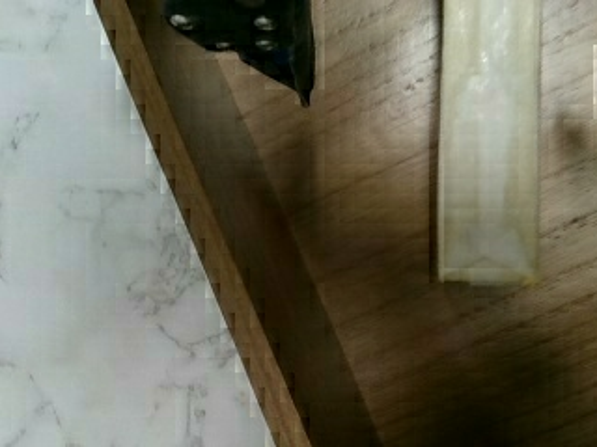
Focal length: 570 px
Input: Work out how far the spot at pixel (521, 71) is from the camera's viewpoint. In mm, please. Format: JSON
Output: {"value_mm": 180}
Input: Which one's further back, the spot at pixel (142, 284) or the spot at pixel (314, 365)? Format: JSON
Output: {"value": "spot at pixel (142, 284)"}
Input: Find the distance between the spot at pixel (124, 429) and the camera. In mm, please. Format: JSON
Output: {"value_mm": 272}
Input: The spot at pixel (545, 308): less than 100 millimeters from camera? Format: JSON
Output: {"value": false}
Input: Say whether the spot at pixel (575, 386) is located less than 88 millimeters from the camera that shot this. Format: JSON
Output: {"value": false}
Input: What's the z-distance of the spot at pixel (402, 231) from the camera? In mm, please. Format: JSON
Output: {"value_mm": 218}
